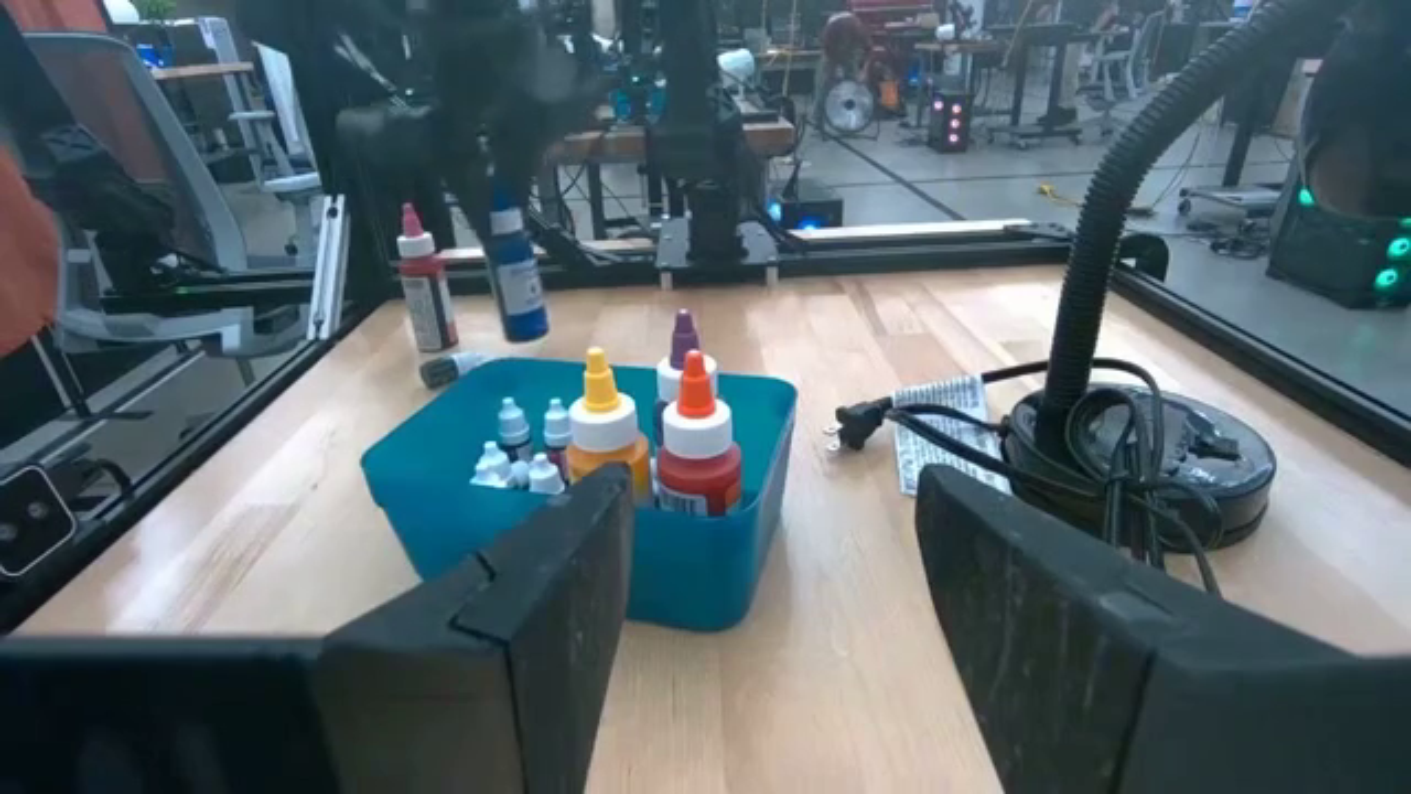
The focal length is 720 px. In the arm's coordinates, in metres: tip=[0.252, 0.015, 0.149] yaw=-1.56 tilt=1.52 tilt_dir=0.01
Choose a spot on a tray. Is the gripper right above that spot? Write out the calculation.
Tray: at (688, 574)
Where the gripper would land: below the picture
Offset right in the picture: about -0.024 m
Offset up in the picture: about 0.140 m
Picture right, in the arm's axes = (cos(yaw), sin(yaw)) = (cos(-1.56), sin(-1.56)) = (0.011, -1.000)
Picture up, in the arm's axes = (-sin(yaw), cos(yaw)) = (1.000, 0.011)
Move = offset right * picture right + offset up * picture up = -0.024 * (0.011, -1.000) + 0.140 * (1.000, 0.011) = (0.140, 0.026) m
New position = tip + move = (0.252, 0.015) + (0.140, 0.026) = (0.392, 0.041) m
Length of the move = sqrt(0.140^2 + 0.026^2) = 0.142 m
Lined up (within 0.02 m)? 0.142 >= 0.02, so no
